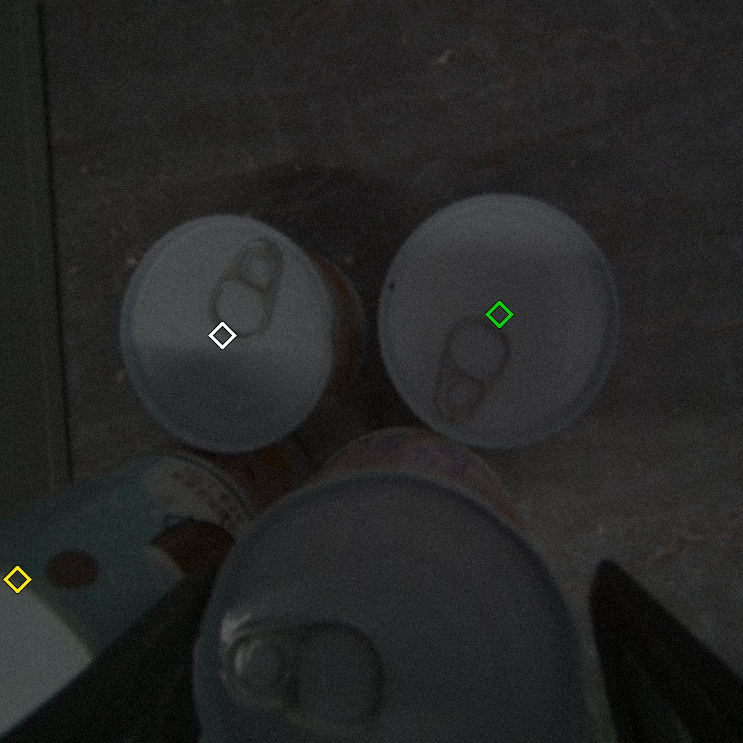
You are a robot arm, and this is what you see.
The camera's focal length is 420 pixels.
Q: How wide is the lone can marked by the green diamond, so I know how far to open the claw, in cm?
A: 7.6 cm
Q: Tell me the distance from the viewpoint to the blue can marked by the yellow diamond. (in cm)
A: 8.2 cm
